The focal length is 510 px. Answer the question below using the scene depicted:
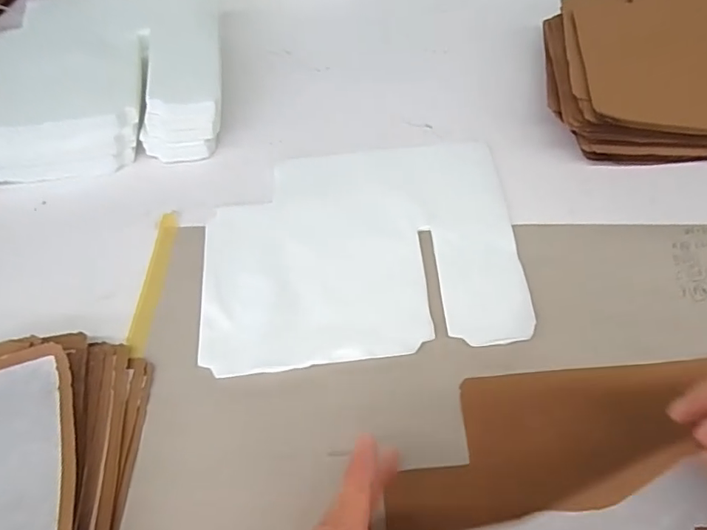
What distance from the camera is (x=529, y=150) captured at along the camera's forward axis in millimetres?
428

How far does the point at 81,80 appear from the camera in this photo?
44.6 centimetres

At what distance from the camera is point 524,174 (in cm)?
41.6

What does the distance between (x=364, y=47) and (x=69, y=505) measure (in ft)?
1.507

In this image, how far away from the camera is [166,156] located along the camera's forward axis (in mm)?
452

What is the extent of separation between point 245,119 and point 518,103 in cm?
24.7

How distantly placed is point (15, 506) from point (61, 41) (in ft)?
1.248

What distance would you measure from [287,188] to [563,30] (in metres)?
0.279

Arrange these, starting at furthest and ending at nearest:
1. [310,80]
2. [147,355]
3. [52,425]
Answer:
[310,80]
[147,355]
[52,425]

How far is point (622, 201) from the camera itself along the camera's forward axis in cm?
40.1

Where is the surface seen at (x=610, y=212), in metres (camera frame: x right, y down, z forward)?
(0.203, -0.041, 0.395)

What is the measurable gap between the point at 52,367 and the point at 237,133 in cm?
24.1

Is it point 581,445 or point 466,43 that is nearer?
point 581,445

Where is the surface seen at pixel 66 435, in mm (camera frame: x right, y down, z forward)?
(-175, 104, 321)

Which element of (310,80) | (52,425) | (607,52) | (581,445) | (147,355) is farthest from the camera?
(310,80)

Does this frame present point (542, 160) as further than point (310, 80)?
No

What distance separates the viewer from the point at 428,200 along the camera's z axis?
16.08 inches

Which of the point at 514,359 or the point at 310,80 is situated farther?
the point at 310,80

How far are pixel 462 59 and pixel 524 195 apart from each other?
17.6 cm

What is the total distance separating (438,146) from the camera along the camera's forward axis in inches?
17.31

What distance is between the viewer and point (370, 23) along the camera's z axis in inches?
21.47

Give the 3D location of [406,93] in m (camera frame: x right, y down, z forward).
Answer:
(0.051, -0.163, 0.484)

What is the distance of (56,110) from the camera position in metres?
0.436
